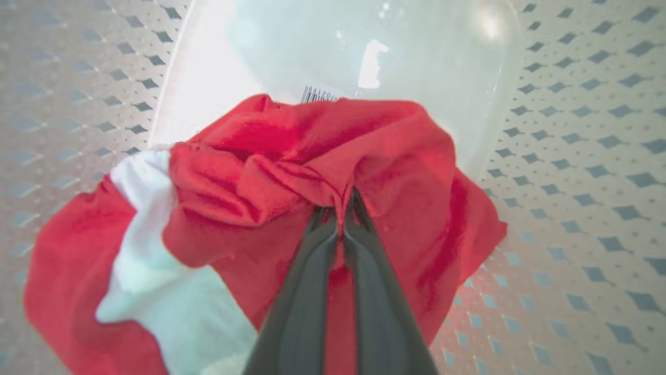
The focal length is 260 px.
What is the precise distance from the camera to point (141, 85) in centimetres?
11.3

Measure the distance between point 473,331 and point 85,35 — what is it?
219 millimetres

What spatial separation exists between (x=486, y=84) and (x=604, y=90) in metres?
0.07

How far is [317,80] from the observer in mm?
165

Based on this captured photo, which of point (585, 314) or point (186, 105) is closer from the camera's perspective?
point (585, 314)

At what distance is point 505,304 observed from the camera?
131mm

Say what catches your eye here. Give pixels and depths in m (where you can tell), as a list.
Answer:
- barcode sticker [320,95]
- basket [572,157]: 0.123 m

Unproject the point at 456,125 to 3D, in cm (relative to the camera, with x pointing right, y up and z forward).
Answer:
(8.4, 3.8, 17.4)

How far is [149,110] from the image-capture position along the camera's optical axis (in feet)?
0.40

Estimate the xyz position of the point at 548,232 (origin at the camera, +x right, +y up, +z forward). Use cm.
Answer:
(10.7, -2.6, 12.4)

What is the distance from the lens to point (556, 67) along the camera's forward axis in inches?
5.40

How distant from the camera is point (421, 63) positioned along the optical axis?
0.17 metres

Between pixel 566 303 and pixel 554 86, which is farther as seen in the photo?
pixel 554 86

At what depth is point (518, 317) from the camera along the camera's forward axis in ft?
0.40

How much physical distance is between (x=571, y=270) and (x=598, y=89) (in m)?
0.09

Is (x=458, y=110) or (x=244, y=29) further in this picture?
(x=458, y=110)

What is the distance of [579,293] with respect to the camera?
0.337ft

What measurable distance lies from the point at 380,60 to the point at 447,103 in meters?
0.05
